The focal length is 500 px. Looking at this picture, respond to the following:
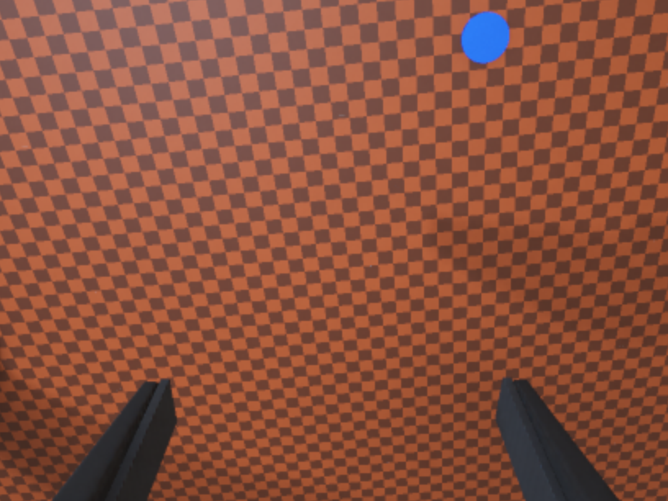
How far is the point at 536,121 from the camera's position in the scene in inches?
9.98

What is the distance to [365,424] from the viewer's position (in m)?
0.352

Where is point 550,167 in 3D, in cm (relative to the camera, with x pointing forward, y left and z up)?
(26.5, -11.8, 4.5)

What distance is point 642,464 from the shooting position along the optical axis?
1.209 feet

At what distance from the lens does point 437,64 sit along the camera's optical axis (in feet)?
0.792

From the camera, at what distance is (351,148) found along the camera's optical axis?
26.1 centimetres

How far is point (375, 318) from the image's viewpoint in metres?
0.311

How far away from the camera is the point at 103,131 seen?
10.22 inches

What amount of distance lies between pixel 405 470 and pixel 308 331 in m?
0.144

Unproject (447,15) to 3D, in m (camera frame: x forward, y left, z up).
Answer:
(0.231, -0.054, 0.111)

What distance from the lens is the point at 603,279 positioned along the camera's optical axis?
29.6 cm
